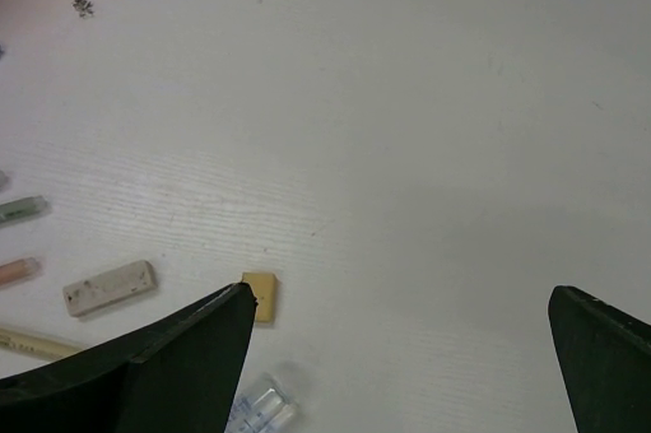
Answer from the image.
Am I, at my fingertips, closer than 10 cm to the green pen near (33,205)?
no
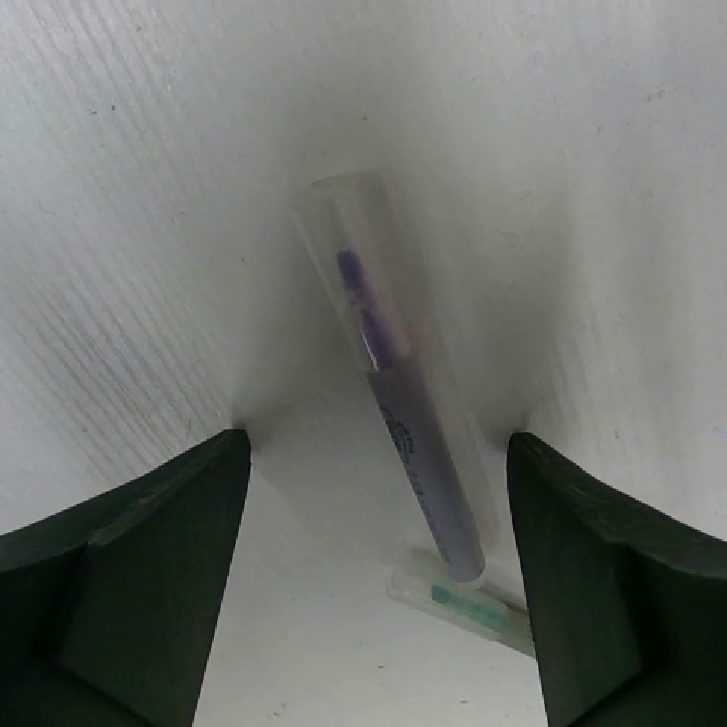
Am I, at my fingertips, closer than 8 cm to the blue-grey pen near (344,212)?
yes
